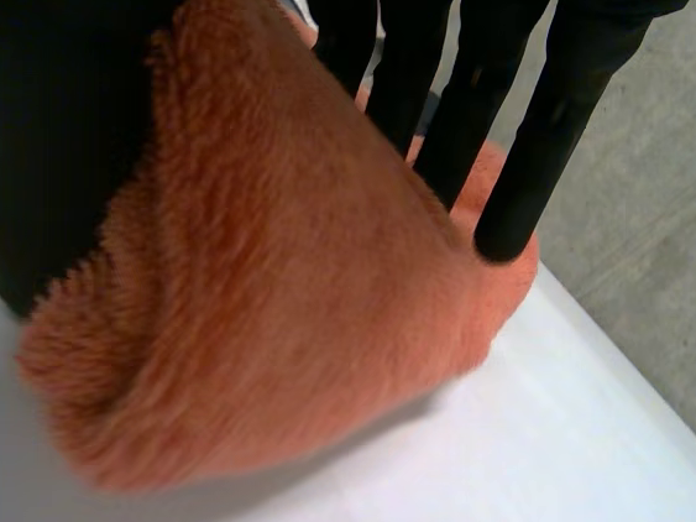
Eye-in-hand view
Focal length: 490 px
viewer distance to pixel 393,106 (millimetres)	136
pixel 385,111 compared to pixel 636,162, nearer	pixel 385,111
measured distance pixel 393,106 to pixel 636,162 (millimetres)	557
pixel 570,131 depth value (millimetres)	115
